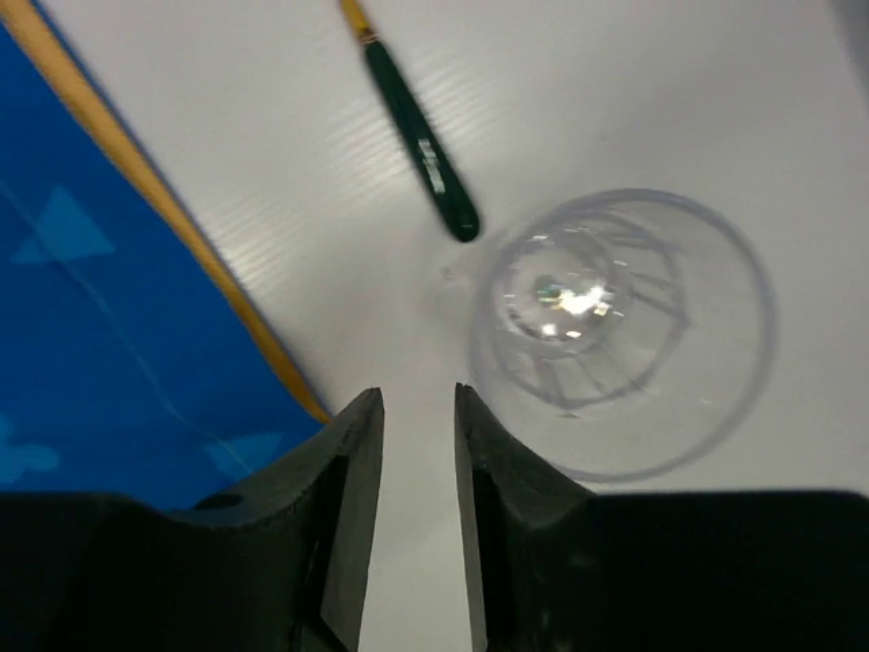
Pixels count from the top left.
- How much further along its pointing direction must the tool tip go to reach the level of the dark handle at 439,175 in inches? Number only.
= 3.9
